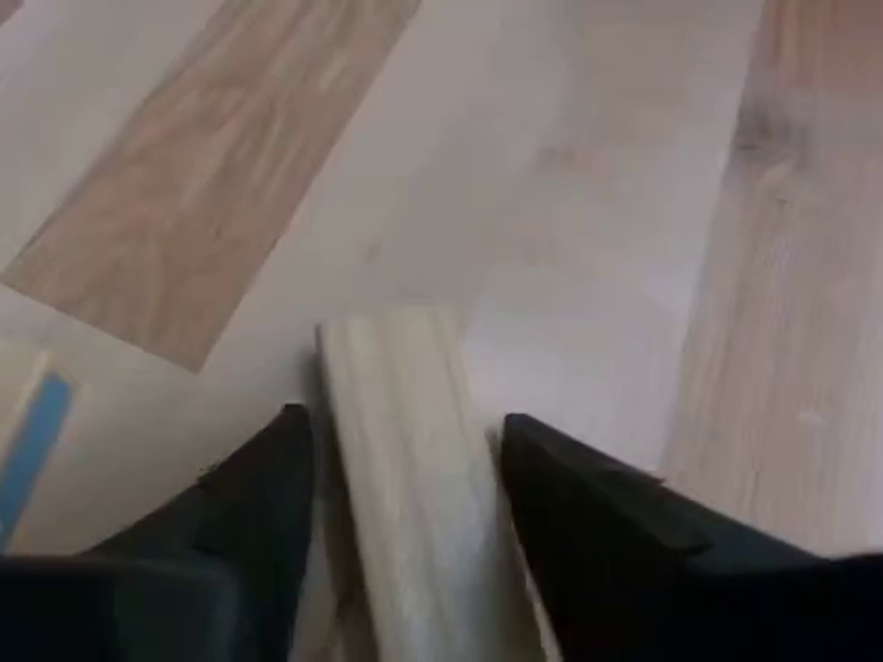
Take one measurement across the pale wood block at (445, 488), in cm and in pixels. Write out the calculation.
True size ≈ 2.2 cm
Edges: (352, 507), (498, 478)
Size in the image = √((498 − 352)² + (507 − 478)²) = 149 px
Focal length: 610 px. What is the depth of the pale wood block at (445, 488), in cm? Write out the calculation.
Distance from the camera = focal length × true size / size in the image = 610 × 2.2 / 149 = 9.0 cm
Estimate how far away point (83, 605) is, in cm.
3.6
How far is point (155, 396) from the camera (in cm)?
10.2
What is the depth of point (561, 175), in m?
0.134
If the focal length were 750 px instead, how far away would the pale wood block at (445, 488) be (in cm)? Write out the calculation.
Distance from the camera = focal length × true size / size in the image = 750 × 2.2 / 149 = 11.1 cm
